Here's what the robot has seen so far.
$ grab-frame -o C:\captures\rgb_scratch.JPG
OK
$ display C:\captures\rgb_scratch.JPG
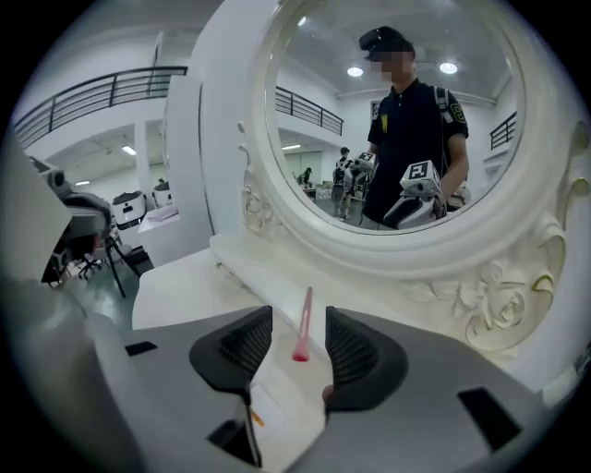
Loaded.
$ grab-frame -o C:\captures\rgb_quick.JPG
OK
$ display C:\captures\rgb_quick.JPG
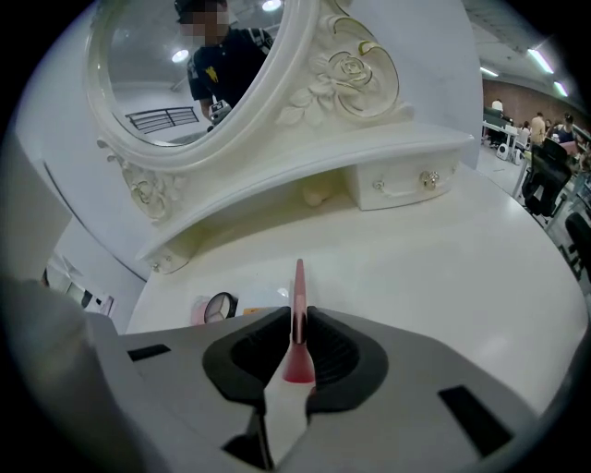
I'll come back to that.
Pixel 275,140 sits 0.21 metres from the camera.
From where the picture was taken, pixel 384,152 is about 0.11 metres away.
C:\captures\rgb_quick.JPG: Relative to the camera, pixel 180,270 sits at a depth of 0.28 metres.
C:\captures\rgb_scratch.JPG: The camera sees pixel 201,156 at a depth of 0.90 metres.
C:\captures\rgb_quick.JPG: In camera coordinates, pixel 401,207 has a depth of 0.17 metres.
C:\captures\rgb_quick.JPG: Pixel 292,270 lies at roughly 0.17 metres from the camera.
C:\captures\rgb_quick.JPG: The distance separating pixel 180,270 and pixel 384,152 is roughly 0.44 metres.
